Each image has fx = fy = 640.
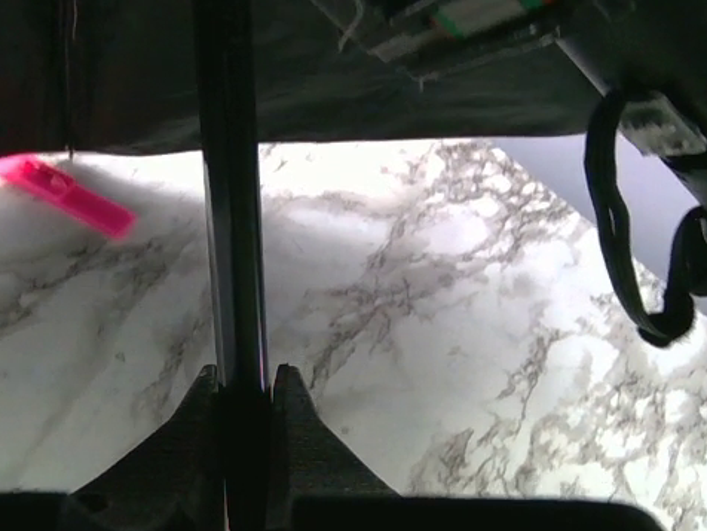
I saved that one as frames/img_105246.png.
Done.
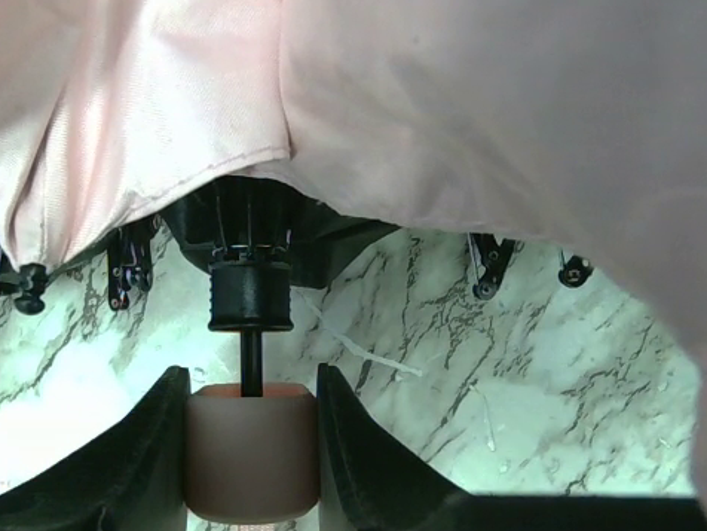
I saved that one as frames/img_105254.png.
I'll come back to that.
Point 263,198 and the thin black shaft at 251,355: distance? 0.032 m
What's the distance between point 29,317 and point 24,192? 0.077 m
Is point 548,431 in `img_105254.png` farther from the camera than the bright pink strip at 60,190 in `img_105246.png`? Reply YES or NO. NO
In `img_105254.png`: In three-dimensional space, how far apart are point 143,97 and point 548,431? 0.142 m
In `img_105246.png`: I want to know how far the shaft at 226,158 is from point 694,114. 0.100 m
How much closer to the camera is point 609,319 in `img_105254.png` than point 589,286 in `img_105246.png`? 0.442 m
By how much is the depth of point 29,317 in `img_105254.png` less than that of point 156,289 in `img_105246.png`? 0.286 m
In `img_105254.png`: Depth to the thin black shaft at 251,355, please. 0.131 m
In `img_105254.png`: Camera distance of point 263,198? 0.131 m
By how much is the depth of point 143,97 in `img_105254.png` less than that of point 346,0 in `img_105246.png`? 0.021 m
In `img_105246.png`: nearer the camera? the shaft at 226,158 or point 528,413 The shaft at 226,158
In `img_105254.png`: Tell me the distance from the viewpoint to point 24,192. 0.123 m
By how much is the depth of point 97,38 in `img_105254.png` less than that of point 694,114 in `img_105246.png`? 0.029 m
